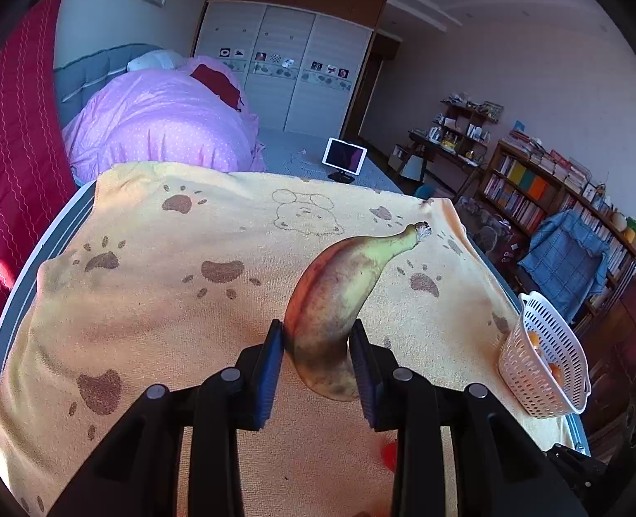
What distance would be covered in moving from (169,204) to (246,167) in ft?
2.864

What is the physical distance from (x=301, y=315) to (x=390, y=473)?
0.157m

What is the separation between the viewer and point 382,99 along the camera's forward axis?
418.9 cm

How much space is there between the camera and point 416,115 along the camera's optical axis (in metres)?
3.230

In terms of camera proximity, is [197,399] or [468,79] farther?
[468,79]

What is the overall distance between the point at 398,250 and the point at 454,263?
31.0cm

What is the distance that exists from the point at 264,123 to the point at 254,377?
12.335ft

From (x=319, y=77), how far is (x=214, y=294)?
12.168 feet

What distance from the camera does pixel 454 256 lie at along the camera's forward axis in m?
0.388

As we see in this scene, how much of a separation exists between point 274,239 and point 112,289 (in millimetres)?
191

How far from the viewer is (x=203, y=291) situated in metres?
0.210

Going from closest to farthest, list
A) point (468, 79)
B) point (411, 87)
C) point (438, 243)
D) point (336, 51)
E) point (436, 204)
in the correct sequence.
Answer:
point (438, 243) < point (436, 204) < point (468, 79) < point (336, 51) < point (411, 87)

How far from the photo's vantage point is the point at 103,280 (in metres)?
0.180

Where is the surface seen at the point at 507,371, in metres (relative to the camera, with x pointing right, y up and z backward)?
(0.220, -0.129, -0.211)

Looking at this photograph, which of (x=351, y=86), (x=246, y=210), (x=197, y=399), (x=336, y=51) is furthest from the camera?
(x=351, y=86)

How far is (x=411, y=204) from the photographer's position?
1.586 feet

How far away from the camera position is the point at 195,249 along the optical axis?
0.249 m

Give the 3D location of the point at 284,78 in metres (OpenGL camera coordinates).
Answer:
(-0.457, 2.468, -2.841)

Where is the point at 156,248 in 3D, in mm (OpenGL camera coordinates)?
(-175, 11, -235)

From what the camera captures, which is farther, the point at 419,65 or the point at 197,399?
the point at 419,65

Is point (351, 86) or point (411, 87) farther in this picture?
point (411, 87)

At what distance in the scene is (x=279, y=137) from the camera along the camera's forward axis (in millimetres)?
2011

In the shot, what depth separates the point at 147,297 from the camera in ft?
0.616
